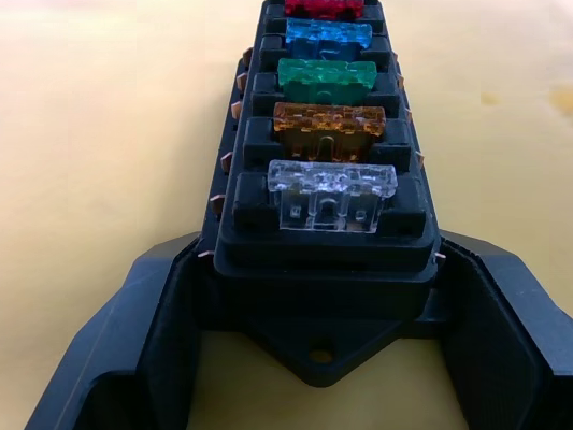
Need depth of the point at <53, 297> from the camera. A rough figure will do.

From the lens, the point at <53, 297> is about 10 centimetres away.

What's the camera depth reading for the point at <295, 309>? A rough figure will do.

Seen from the camera, the point at <295, 309> lies at a depth of 8 centimetres.

The point at <258, 369> or the point at <558, 9>, farther from camera?

Of the point at <258, 369> and the point at <558, 9>, the one farther from the camera is the point at <558, 9>.

What distance is there between the point at <53, 297> and the point at <295, 309>? A rough figure will do.

The actual distance between the point at <53, 297> and the point at <295, 309> is close to 6 centimetres.

How far is the point at <202, 329> from the point at <558, 9>? A rough figure will do.

Measured in 3D, the distance from the point at <202, 329> to the point at <558, 9> is 24 centimetres.

Tell me the distance from the viewpoint to the point at <503, 332>. A rough figure will do.

The depth of the point at <503, 332> is 7 centimetres.

